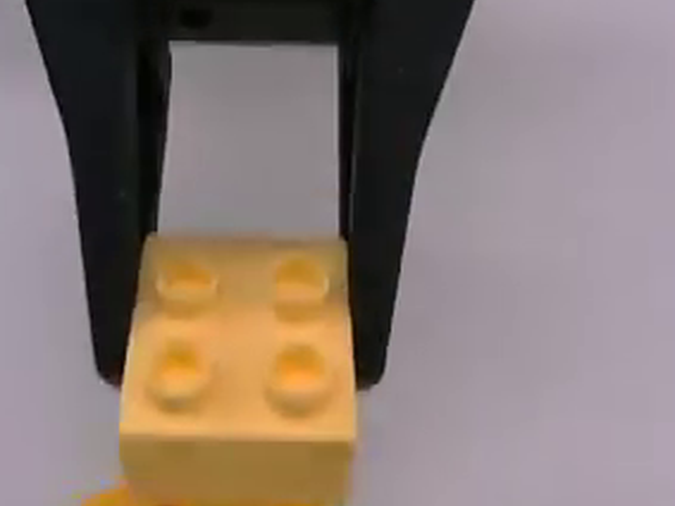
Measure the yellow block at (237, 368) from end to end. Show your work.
Real size ≈ 4.0 cm
Edges: (236, 502), (239, 240)
Size in pixels = sqrt((239 - 236)^2 + (502 - 240)^2) = 262 px
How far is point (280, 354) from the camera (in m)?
0.133
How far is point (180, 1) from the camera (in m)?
0.175
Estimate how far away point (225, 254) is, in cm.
14.6
